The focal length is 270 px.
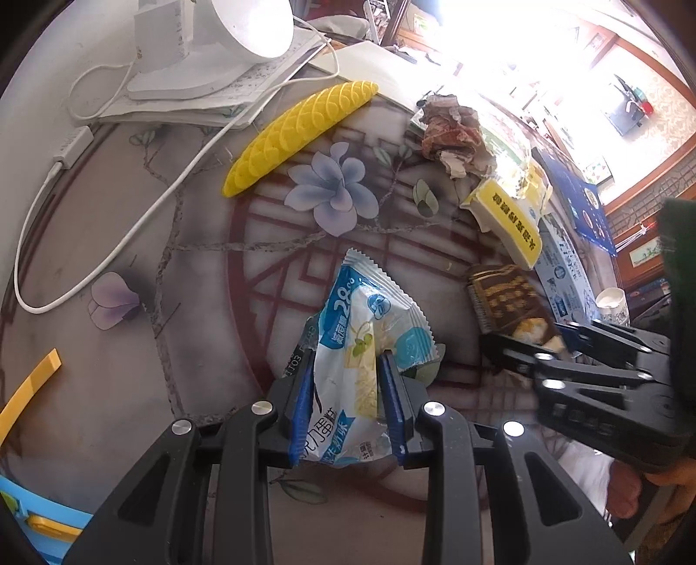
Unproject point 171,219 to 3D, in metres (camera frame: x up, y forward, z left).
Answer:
(0.049, 0.146, 0.118)

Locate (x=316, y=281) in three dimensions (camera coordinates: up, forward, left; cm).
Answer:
(0.7, 16.0, 2.0)

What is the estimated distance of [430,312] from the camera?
175mm

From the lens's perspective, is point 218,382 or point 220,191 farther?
point 220,191

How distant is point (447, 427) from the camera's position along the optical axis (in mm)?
68

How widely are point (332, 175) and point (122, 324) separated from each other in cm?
18.1

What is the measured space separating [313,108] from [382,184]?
84mm

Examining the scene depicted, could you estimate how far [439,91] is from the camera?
292 millimetres

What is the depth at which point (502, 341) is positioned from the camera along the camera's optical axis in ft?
0.456

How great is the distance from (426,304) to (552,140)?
332.2 centimetres

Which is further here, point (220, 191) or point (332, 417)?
point (220, 191)

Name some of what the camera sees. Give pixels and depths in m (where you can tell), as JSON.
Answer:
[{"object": "crinkled blue-and-white snack wrapper", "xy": [370, 343], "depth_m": 0.104}, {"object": "white cable", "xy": [130, 234]}, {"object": "white lamp", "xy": [244, 26]}, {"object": "table", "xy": [195, 243], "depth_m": 0.146}]

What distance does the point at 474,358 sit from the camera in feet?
0.569

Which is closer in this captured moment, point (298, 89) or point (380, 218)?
point (380, 218)

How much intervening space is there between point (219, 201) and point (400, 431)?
0.170 meters

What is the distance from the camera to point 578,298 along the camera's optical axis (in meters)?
0.185

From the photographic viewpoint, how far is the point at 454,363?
167 mm

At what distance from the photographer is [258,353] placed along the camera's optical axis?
137mm
